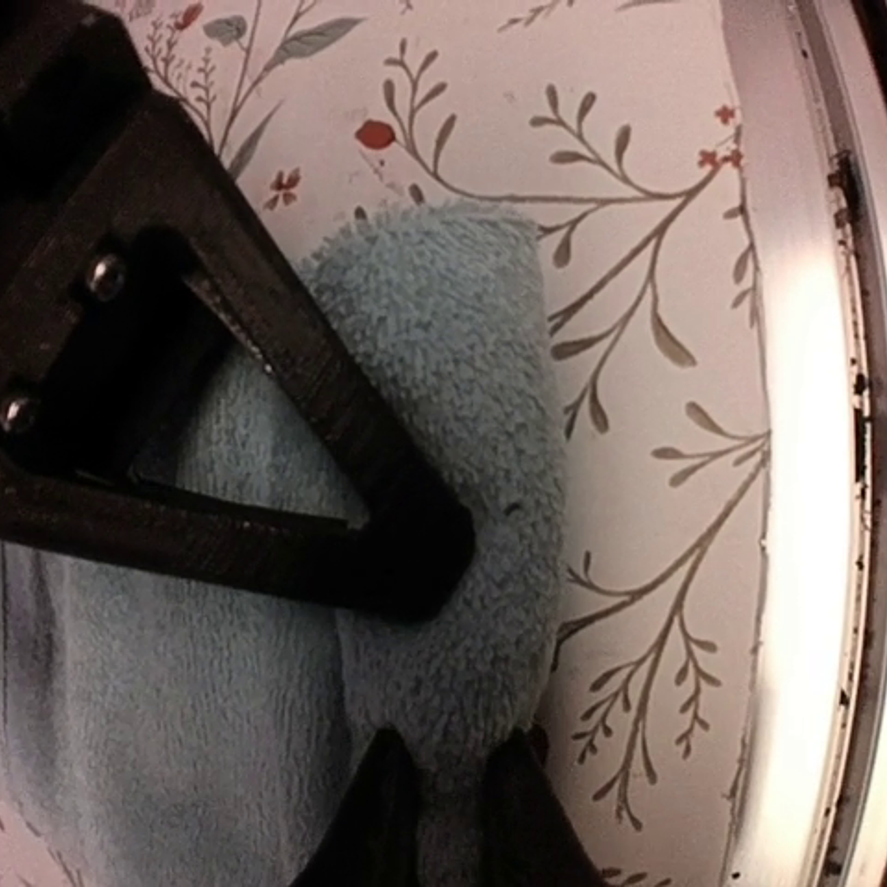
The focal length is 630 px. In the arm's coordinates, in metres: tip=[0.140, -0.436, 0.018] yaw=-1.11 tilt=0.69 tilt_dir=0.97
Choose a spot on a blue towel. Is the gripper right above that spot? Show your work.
Blue towel: at (178, 729)
Where the gripper would land: (451, 753)
Offset right in the image: about -0.057 m
Offset up in the image: about -0.004 m
Image right, in the arm's axes = (cos(yaw), sin(yaw)) = (cos(-1.11), sin(-1.11)) = (0.445, -0.896)
Image up, in the arm's axes = (-sin(yaw), cos(yaw)) = (0.896, 0.445)
Move = offset right * image right + offset up * image up = -0.057 * (0.445, -0.896) + (-0.004) * (0.896, 0.445) = (-0.029, 0.049) m
Target = tip + move = (0.140, -0.436) + (-0.029, 0.049) = (0.111, -0.387) m
Length of the move = sqrt((-0.029)^2 + 0.049^2) = 0.057 m
Lined up (within 0.02 m)? 0.057 >= 0.02, so no
